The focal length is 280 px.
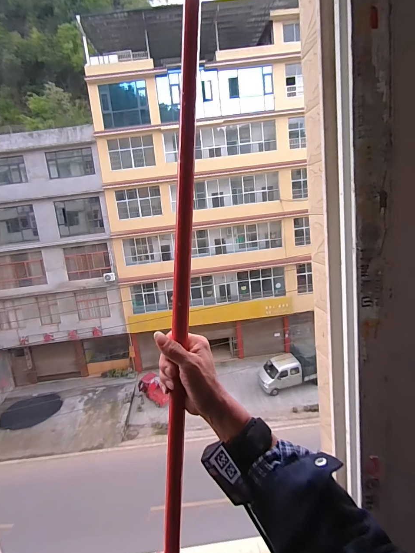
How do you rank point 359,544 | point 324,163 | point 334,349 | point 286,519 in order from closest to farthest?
point 359,544 → point 286,519 → point 324,163 → point 334,349

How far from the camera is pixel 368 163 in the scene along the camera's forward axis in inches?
14.54

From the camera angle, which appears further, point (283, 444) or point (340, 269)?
point (340, 269)

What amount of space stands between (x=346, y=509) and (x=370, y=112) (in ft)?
1.52

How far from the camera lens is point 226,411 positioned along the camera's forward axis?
0.40m

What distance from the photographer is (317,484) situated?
336 millimetres

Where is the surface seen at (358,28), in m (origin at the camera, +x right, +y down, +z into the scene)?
(0.177, -0.299, 0.329)

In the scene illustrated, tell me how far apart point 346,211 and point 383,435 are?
34.3 centimetres

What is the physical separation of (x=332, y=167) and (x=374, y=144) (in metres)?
0.06

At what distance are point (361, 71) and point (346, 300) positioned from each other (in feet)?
0.98

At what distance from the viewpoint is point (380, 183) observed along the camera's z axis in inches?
14.91

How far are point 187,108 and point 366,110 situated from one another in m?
0.23

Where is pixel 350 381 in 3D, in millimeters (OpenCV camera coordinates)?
(215, 156, 469)

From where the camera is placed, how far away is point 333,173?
414 mm

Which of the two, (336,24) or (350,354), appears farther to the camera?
(350,354)

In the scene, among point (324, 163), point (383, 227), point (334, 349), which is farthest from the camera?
point (334, 349)

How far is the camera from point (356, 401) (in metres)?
0.46

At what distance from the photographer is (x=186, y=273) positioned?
40.3cm

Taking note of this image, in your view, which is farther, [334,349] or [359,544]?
[334,349]

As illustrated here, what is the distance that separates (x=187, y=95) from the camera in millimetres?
372

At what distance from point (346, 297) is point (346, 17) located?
362 mm

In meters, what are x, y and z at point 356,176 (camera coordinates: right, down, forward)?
(0.190, -0.134, 0.373)

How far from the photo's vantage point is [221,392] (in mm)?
402
